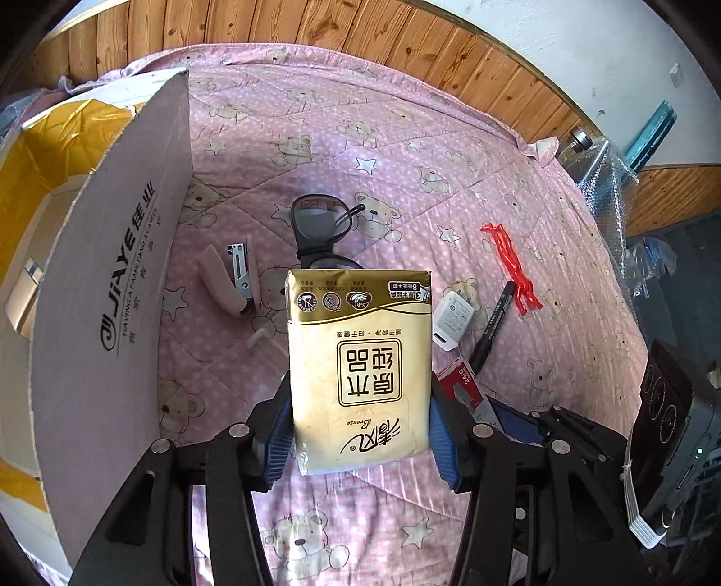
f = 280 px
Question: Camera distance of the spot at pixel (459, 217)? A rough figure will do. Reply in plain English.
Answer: 0.32 metres or so.

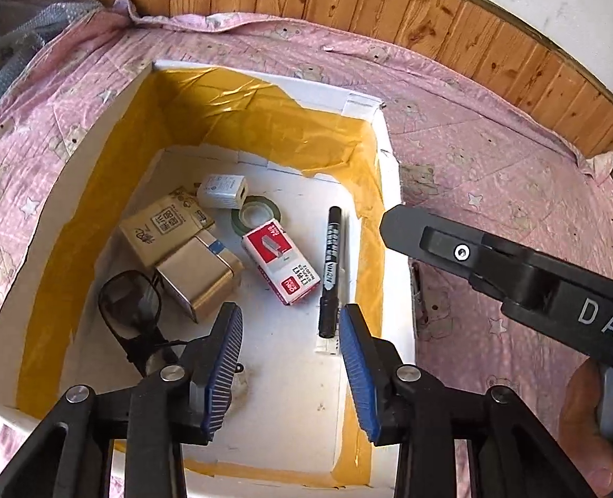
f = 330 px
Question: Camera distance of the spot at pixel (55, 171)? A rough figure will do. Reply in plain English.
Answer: 0.29 metres or so.

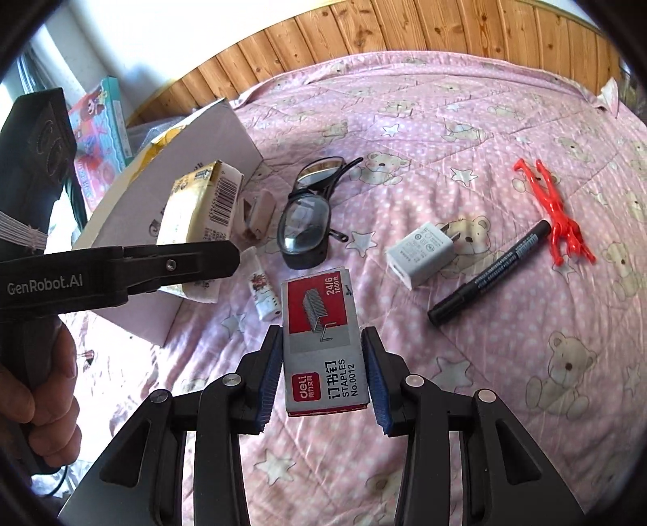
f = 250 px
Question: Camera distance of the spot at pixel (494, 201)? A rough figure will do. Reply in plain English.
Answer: 0.18 metres or so.

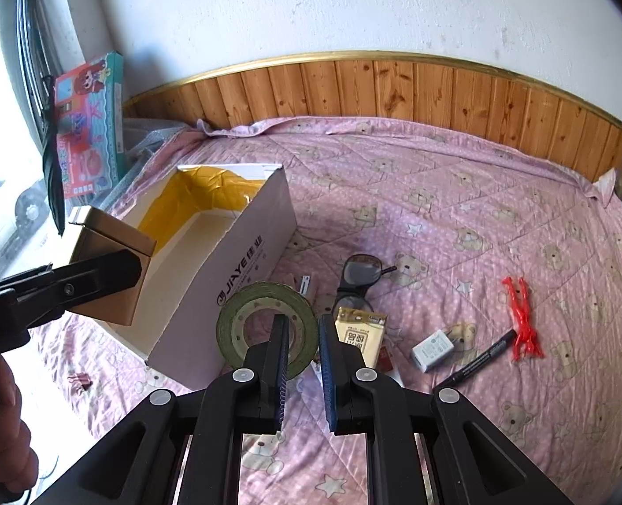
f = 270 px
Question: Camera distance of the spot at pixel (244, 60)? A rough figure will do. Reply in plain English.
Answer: 0.59 metres or so.

